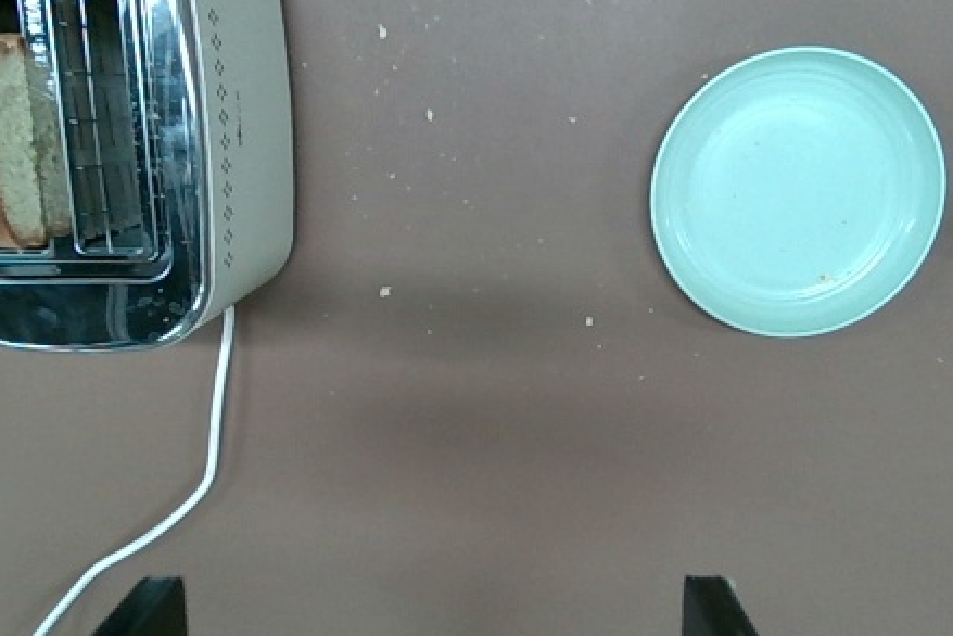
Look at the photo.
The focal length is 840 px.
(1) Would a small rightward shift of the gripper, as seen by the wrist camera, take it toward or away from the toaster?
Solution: away from
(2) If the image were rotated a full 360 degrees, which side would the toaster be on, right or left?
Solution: left
